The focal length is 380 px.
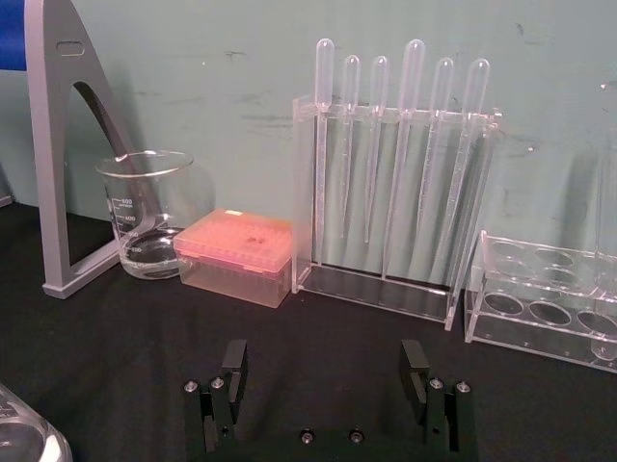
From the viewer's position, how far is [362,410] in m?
0.263

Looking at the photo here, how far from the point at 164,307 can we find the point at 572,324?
35.7cm

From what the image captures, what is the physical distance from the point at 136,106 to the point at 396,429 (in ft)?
1.378

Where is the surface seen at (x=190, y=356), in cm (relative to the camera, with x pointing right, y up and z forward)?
(-9.3, -10.1, 30.5)

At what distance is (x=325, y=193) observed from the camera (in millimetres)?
393

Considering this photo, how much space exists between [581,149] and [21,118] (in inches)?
25.54

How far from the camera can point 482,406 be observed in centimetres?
26.6

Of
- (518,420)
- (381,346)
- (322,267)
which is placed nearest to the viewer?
(518,420)

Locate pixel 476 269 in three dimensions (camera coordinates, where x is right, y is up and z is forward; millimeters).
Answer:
(163, -36, 361)

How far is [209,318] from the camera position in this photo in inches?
13.65

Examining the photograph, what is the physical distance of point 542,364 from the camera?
0.983 feet

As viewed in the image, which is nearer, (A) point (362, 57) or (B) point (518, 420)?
(B) point (518, 420)

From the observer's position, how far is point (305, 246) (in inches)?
15.91

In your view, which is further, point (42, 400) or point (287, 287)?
point (287, 287)

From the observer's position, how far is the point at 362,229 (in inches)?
15.68

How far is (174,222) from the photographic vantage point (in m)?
0.385

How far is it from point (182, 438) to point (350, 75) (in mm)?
311
